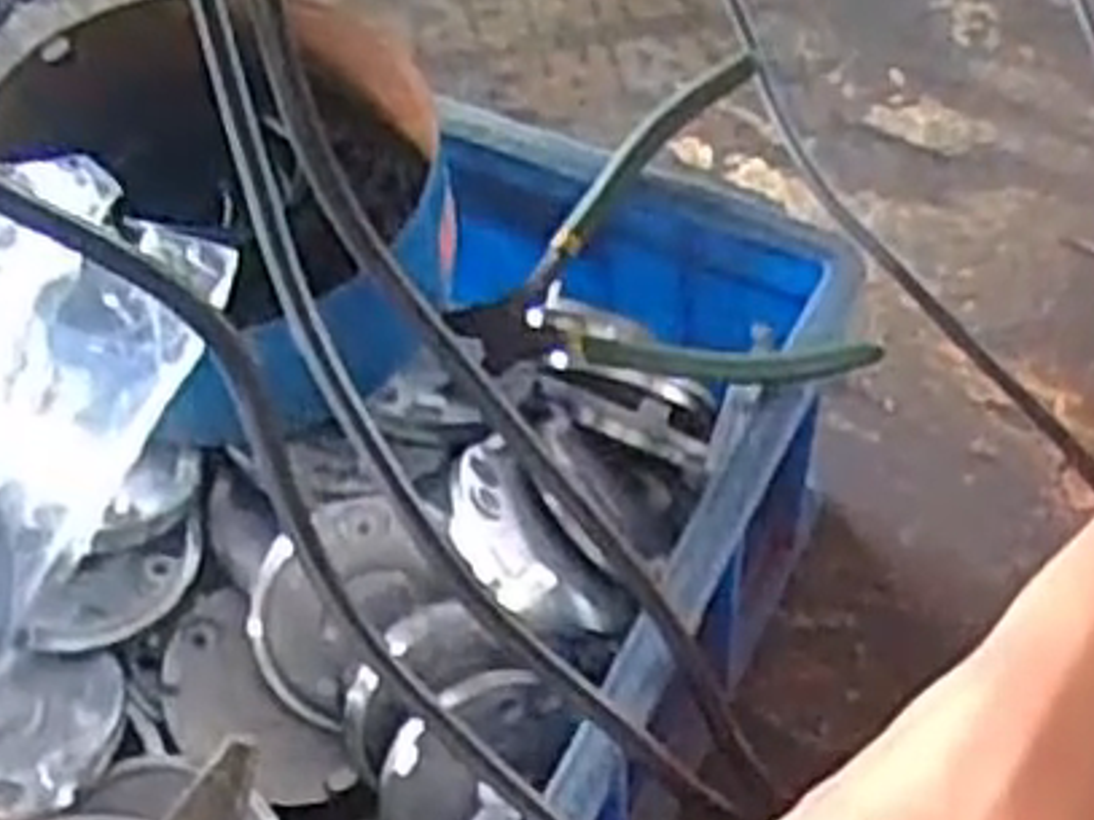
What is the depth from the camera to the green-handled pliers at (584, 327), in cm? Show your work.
Edge pixels: (453, 341), (871, 341)
True size across the view ~ 14.1 cm
Apparent size = 871 - 453 = 418 px
Focal length ~ 1670 px
Depth = focal length * true size / apparent size = 1670 * 14.1 / 418 = 56.3 cm
